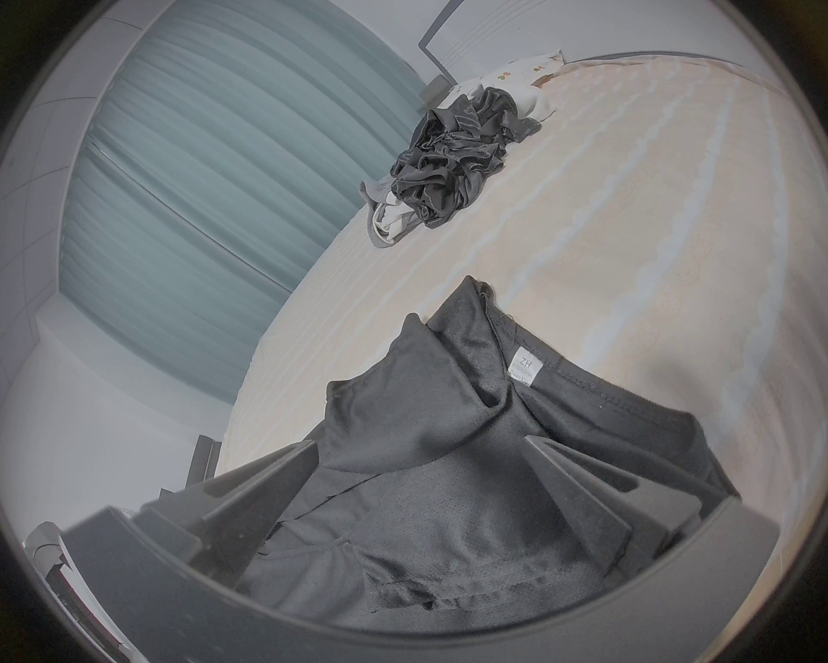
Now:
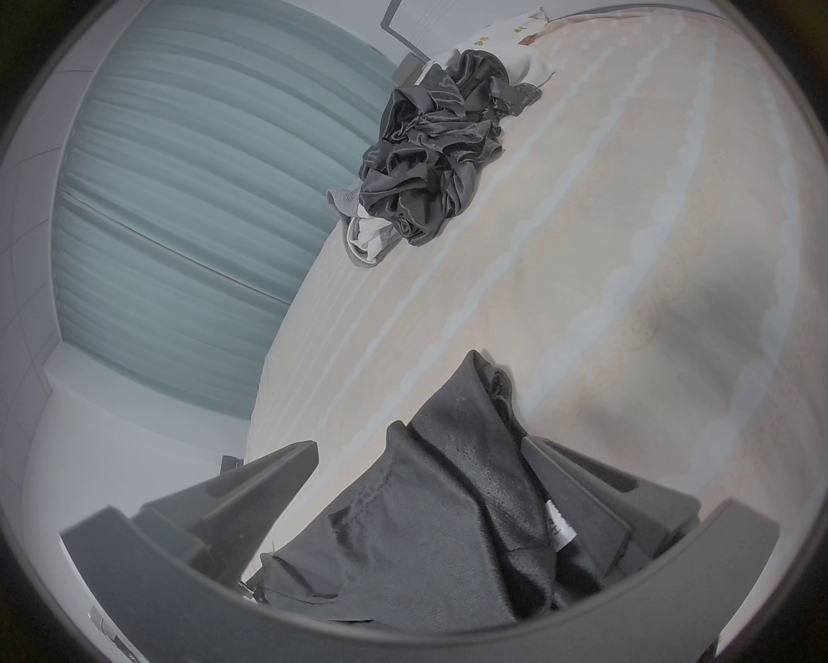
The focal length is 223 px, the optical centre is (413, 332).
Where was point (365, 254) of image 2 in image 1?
[386, 234]
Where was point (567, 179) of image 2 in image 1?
[542, 185]
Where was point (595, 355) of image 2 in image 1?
[546, 270]
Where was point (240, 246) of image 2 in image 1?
[253, 228]
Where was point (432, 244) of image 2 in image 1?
[443, 227]
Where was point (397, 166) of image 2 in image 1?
[426, 166]
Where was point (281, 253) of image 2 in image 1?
[291, 241]
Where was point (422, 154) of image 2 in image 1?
[444, 161]
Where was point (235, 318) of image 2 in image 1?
[235, 297]
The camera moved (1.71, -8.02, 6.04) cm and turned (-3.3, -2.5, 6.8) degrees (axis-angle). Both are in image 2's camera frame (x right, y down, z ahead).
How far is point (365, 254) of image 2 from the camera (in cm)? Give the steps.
In image 1: (386, 234)
Lens distortion: small
With the camera's turn undone = (386, 234) rotated by (3.3, 2.5, -6.8) degrees = (383, 222)
Shift in y = 222 - 254 = -32 px
Pixels from centre = 222 - 332 = -110 px
Depth = (focal length · move down - pixels from centre · move ahead) / shift = (223 · (-8.02) - (-110) · 6.04) / (-32) = (-1788.46 - (-664.4)) / (-32) = -1124.06 / (-32) = 35.1 cm
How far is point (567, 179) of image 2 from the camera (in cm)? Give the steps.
In image 1: (542, 185)
Lens distortion: too large to triangulate
Estimated depth ≈ 12.8 cm
